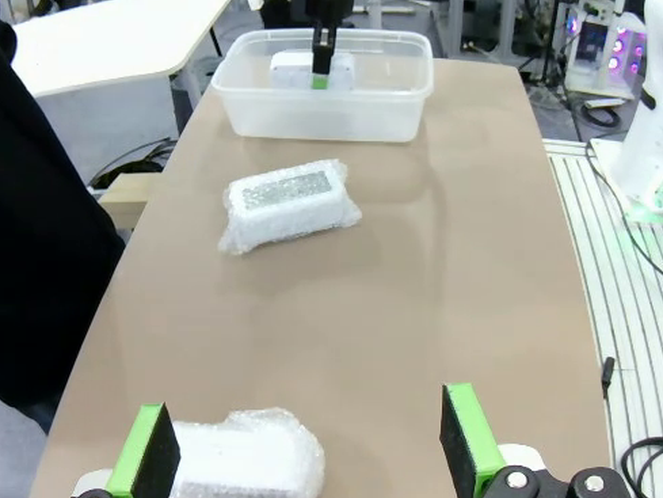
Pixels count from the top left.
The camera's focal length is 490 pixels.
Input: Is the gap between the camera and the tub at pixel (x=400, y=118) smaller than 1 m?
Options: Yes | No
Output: Yes
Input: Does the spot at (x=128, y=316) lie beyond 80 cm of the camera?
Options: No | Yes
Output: No
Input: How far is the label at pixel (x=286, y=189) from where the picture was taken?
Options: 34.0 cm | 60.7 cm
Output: 60.7 cm
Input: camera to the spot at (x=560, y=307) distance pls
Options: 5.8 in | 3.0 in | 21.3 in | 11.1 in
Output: 21.3 in
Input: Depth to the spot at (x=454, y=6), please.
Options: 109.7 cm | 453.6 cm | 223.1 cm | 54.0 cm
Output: 223.1 cm
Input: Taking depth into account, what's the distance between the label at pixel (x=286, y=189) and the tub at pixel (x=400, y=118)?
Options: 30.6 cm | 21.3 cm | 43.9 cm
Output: 21.3 cm
